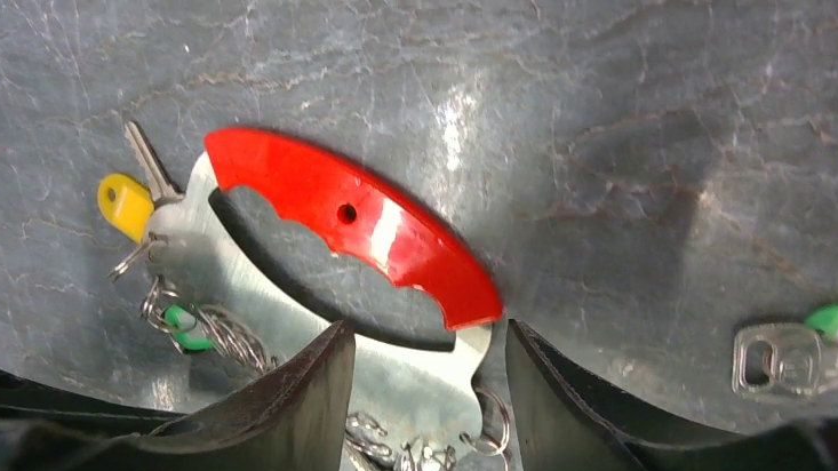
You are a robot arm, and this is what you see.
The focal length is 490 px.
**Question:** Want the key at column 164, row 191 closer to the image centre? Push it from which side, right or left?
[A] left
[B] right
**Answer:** A

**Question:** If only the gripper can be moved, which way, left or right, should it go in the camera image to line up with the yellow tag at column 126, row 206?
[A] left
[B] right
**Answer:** A

